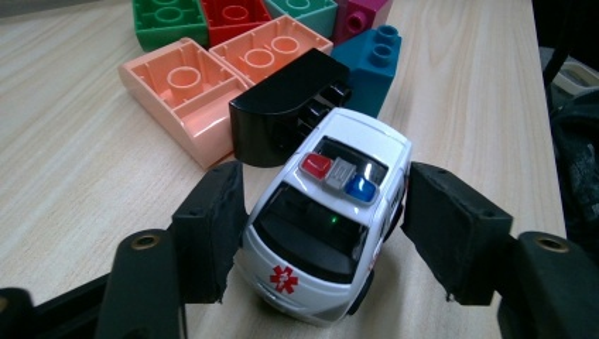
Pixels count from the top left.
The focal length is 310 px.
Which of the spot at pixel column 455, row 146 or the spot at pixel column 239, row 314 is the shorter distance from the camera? spot at pixel column 239, row 314
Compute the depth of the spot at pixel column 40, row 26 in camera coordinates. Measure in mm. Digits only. 170
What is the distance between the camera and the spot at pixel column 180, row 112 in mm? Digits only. 118
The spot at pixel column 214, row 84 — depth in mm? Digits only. 136
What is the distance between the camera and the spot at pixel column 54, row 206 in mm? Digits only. 113
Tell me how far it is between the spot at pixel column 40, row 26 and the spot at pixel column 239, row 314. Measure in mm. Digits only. 193
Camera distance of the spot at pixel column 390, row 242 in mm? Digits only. 117
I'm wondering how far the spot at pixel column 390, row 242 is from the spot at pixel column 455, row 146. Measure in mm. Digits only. 65
